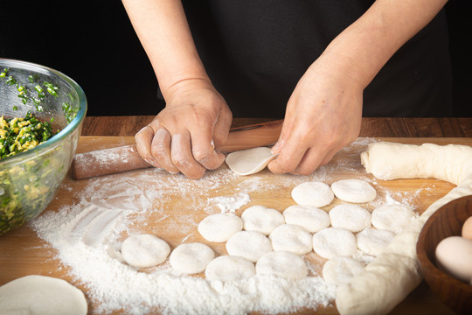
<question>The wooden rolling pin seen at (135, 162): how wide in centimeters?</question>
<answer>3.3</answer>
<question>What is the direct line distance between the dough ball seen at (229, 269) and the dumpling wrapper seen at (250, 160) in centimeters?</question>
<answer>19.5</answer>
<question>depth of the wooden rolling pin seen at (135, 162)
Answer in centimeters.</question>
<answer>88.5</answer>
